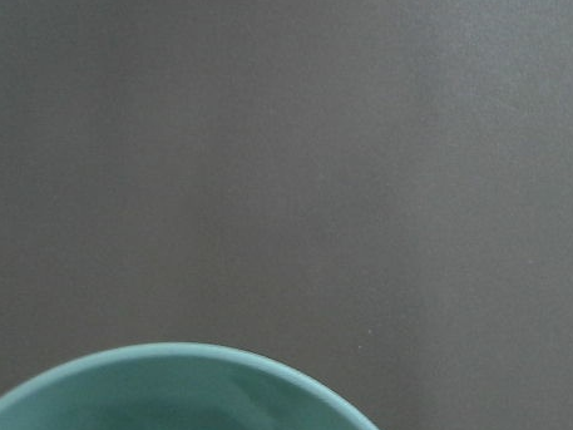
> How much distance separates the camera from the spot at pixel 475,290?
About 19.7 centimetres
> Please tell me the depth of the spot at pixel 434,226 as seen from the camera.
About 20.1 centimetres
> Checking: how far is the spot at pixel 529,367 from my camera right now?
About 19.1 centimetres
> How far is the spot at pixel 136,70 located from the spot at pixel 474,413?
About 16.7 centimetres
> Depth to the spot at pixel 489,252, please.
About 19.9 centimetres
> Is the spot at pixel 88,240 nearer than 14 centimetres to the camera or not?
No
